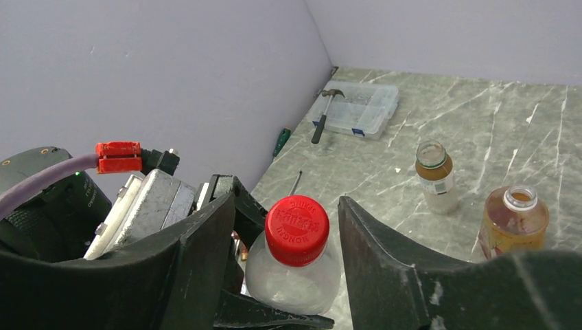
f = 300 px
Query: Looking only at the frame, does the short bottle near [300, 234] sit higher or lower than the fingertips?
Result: In the frame, the short bottle near [300, 234] appears lower than the fingertips.
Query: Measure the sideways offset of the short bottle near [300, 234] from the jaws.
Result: About 0.8 centimetres right, I think.
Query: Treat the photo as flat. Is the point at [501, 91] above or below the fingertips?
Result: In the photo, the point at [501, 91] is above the fingertips.
